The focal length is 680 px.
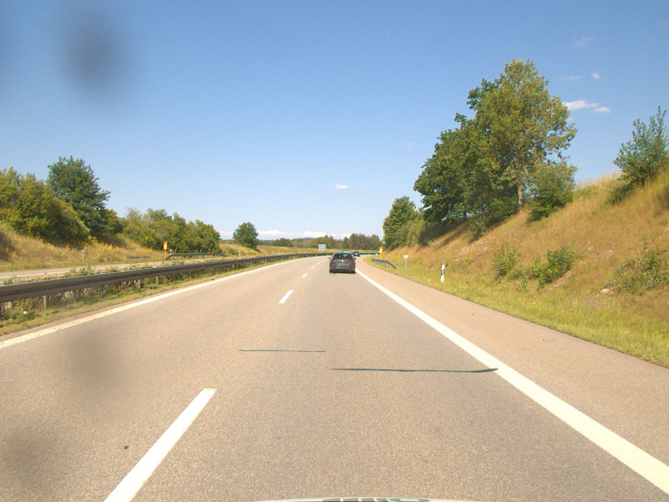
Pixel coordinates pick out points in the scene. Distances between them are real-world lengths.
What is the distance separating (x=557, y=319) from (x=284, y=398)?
9.91m

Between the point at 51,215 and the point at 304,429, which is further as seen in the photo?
the point at 51,215

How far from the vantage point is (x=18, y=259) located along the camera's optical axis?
49.4 m

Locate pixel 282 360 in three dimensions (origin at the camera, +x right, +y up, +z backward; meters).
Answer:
(-0.71, -1.42, -9.22)

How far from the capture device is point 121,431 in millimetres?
5561

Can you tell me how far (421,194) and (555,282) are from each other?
52.2 meters

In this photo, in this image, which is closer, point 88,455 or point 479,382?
point 88,455

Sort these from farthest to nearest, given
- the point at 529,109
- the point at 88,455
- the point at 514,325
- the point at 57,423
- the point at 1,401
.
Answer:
the point at 529,109
the point at 514,325
the point at 1,401
the point at 57,423
the point at 88,455

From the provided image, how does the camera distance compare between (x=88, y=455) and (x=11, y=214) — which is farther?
(x=11, y=214)

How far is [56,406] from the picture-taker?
6.34 meters

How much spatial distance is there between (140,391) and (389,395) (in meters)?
2.61

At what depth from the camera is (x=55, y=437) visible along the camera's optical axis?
5330mm

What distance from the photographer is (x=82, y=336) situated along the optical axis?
1103 centimetres

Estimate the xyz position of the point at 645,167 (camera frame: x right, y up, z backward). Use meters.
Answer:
(14.41, 3.67, -31.16)

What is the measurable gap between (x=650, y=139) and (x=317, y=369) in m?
27.6

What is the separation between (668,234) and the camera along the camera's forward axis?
23216 mm

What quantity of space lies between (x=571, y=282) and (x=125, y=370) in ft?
67.4

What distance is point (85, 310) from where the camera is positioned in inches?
598

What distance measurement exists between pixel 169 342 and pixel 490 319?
7866 mm

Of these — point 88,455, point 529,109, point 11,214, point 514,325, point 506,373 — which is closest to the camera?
point 88,455

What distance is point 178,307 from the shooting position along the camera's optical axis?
652 inches

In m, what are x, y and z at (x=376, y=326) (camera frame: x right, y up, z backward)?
(0.85, -1.45, -13.69)

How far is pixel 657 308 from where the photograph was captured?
17.7m
